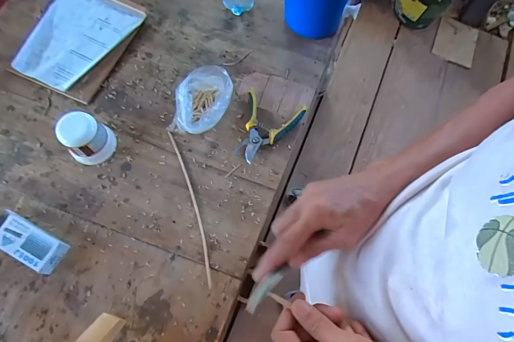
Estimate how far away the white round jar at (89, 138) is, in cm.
62.9
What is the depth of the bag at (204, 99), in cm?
65.9
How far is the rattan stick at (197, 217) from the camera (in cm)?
63.3
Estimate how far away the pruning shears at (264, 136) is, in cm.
67.7
